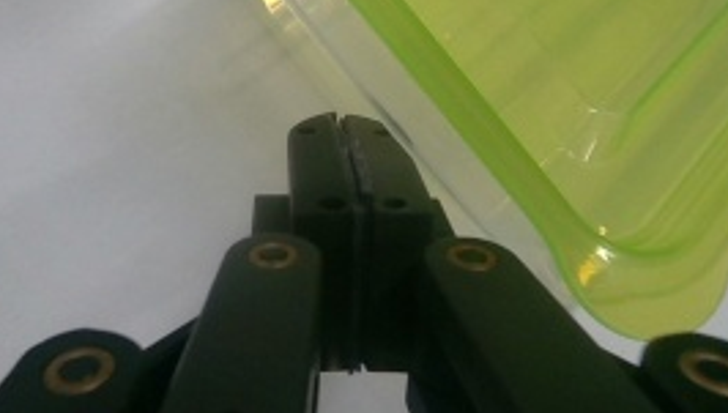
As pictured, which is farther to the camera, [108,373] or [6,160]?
[6,160]

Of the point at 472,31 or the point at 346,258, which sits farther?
the point at 472,31

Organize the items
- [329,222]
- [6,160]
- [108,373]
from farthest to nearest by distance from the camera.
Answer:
[6,160]
[329,222]
[108,373]

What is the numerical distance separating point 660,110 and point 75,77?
151mm

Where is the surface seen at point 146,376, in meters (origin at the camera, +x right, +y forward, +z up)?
(-0.023, 0.060, -0.018)

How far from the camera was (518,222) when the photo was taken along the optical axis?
0.447 ft

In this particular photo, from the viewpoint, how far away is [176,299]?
0.113 m

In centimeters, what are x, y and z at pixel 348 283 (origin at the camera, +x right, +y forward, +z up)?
(-0.2, 8.5, -1.1)

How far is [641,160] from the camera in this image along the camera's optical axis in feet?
0.547

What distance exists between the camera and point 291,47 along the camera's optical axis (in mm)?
130

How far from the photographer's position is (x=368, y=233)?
84 millimetres

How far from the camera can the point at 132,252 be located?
0.111 meters

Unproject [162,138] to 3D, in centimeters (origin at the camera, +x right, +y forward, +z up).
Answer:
(-4.1, 11.7, 1.4)

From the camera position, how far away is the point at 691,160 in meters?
0.173

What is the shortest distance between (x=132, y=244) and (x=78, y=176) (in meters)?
0.017

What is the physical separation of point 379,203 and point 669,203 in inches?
4.52

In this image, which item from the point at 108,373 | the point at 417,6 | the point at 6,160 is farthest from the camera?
the point at 417,6

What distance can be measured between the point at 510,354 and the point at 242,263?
0.110 ft

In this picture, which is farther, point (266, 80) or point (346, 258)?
point (266, 80)

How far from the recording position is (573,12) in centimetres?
16.5

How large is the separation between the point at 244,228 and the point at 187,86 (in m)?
0.032

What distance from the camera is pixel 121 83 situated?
0.378 ft

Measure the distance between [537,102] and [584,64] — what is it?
0.021m
